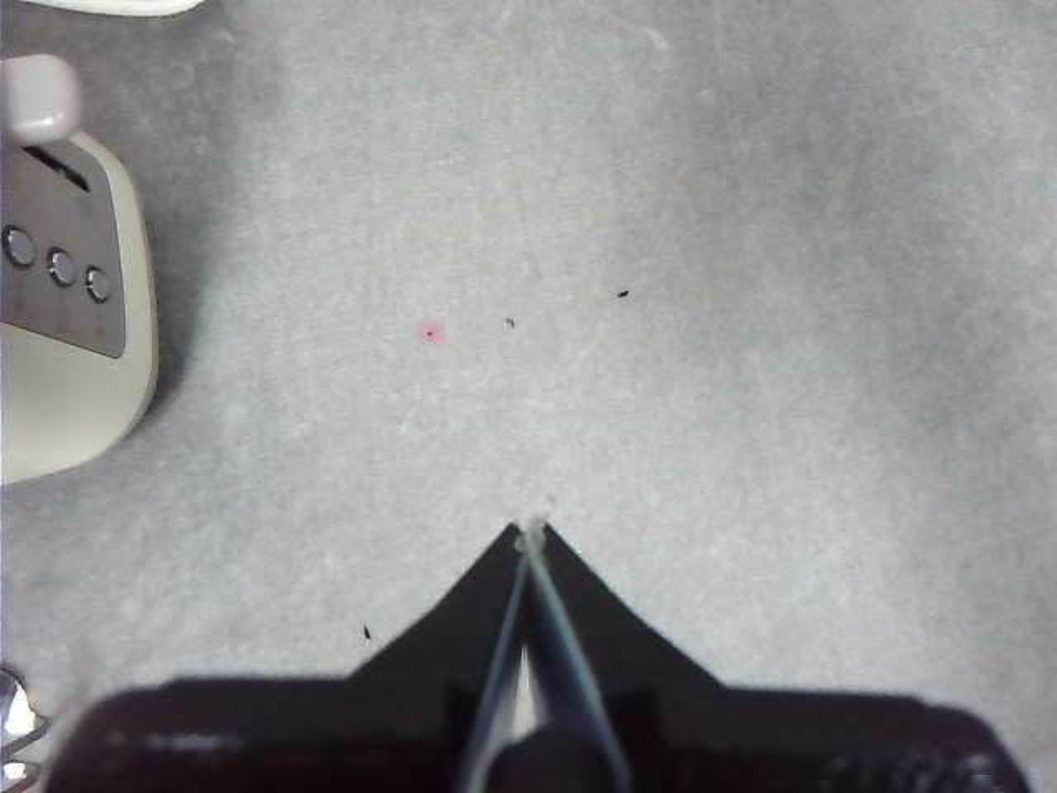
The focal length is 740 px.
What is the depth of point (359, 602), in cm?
31.5
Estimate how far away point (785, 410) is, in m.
0.32
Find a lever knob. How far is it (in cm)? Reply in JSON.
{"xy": [42, 98], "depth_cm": 22.7}
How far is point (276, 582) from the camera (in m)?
0.32
